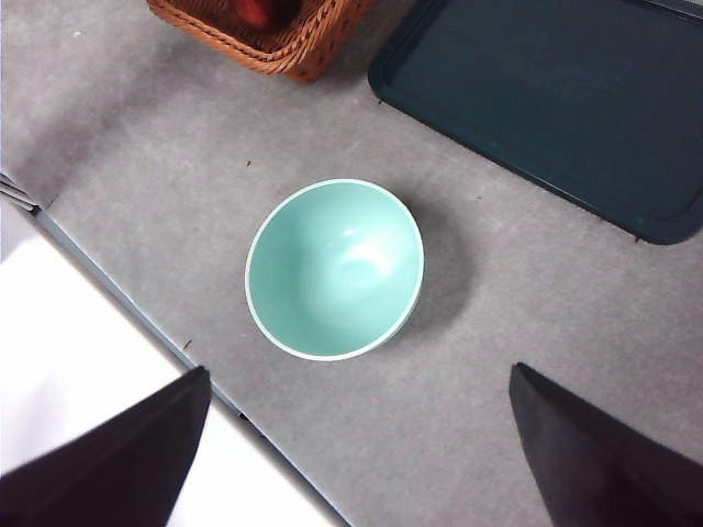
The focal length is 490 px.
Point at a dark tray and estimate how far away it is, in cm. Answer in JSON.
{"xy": [577, 93], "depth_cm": 35.0}
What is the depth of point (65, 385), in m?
0.409
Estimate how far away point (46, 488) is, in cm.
7.2
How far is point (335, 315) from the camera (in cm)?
35.3
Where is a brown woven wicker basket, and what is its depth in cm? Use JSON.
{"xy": [299, 52], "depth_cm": 36.1}
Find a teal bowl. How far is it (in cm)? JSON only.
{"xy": [335, 262], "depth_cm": 36.9}
